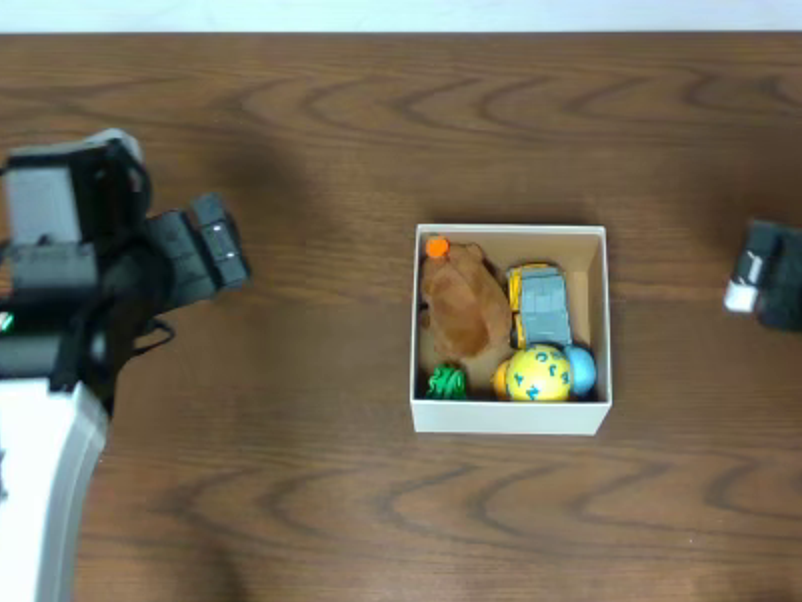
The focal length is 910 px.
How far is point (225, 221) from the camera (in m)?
0.659
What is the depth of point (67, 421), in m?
0.459
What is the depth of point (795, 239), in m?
0.628
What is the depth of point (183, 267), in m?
0.645
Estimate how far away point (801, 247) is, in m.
0.625
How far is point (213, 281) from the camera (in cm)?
65.0
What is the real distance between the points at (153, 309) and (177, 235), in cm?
5.8
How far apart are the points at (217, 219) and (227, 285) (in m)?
0.048
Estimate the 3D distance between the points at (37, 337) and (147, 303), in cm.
12.8
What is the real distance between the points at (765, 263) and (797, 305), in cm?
3.7
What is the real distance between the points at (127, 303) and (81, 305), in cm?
4.6
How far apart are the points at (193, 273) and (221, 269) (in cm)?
2.5
